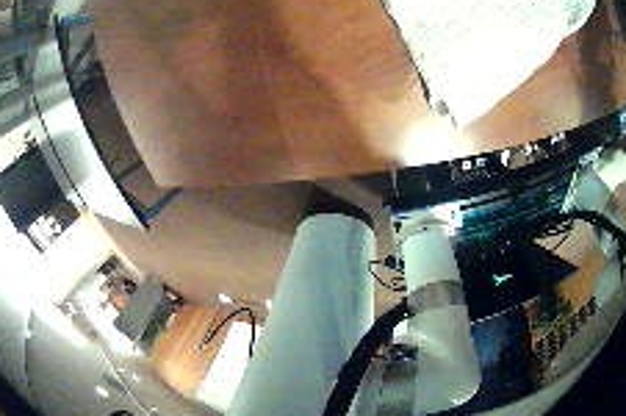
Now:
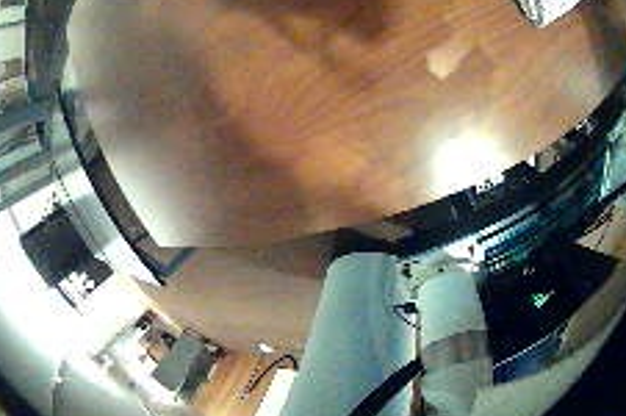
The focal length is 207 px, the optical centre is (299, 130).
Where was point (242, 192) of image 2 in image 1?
[277, 130]
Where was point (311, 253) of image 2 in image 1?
[282, 209]
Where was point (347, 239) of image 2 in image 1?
[319, 200]
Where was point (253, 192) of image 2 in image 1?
[289, 131]
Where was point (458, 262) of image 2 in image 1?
[440, 223]
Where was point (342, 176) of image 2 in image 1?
[377, 125]
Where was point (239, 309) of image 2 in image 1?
[204, 257]
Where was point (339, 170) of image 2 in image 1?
[376, 120]
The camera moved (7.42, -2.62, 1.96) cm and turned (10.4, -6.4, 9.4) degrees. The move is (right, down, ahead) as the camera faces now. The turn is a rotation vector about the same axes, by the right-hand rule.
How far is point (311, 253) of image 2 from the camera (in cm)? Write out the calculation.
Same point in image 1: (282, 209)
Lens distortion: too large to triangulate
Depth ≈ 121.0 cm
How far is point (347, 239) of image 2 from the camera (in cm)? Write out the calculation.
Same point in image 1: (319, 200)
Lens distortion: too large to triangulate
Depth ≈ 109.7 cm
